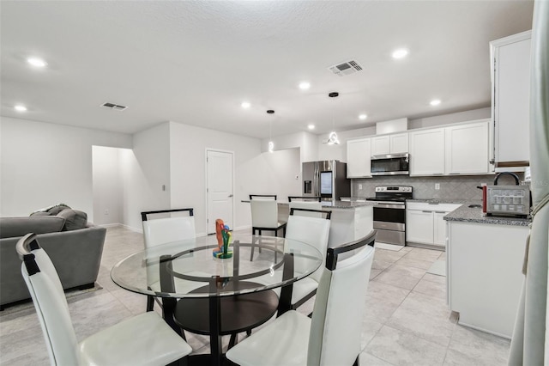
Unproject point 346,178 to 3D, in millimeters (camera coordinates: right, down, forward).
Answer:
(1722, -112, 5793)

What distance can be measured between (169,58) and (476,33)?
3.00 metres

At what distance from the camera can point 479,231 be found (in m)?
2.01

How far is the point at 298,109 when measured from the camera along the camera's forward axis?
441 cm

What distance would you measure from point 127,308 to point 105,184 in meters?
5.99

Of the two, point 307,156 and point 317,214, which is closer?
point 317,214

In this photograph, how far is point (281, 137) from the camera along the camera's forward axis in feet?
21.8

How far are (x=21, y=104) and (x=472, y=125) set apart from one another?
760 cm

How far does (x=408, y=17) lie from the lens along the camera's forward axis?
6.59 ft

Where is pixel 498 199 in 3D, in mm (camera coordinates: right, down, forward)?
(1933, 144, 2102)

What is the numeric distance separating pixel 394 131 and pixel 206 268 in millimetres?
4813

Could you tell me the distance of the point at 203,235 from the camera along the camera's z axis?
558 centimetres

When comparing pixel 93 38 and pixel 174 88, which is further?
pixel 174 88

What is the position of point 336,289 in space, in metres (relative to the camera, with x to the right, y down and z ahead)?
(0.21, 0.36, 0.82)

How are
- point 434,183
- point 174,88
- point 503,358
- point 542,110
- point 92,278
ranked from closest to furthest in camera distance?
1. point 542,110
2. point 503,358
3. point 92,278
4. point 174,88
5. point 434,183

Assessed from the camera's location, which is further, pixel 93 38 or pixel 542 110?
pixel 93 38

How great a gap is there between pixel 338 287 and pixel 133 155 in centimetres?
701

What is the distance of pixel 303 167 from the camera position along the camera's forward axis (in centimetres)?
604

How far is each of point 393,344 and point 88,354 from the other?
75.8 inches

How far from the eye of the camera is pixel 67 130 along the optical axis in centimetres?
540

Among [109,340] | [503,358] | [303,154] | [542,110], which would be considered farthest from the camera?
[303,154]

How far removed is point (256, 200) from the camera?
12.3ft

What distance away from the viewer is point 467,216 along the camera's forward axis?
2193mm
